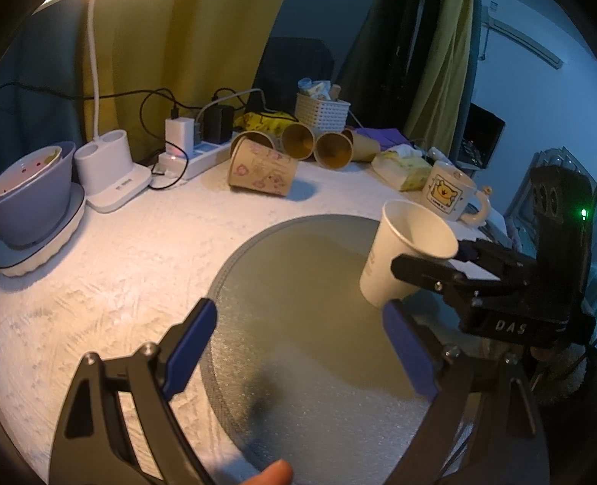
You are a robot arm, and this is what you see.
Tell me which of the spot at pixel [282, 249] and the spot at pixel [314, 346] is more distant from the lens.
=> spot at pixel [282, 249]
Find the distance between the spot at pixel [198, 290] and the spot at pixel [363, 146]. Give it in cm. Number only.
=> 41.1
Which is closer to where the photo was taken from, the spot at pixel [140, 213] or the spot at pixel [198, 290]?
=> spot at pixel [198, 290]
From the viewpoint of this shot, is the spot at pixel [363, 146] under 30 cm away?
=> no
From where the camera sits, does the spot at pixel [190, 343] lie nearer than the spot at pixel [138, 286]?
=> yes
How far do you reckon the spot at pixel [190, 343] is from the spot at pixel [314, 346] (cm)? Number only.
=> 10.6
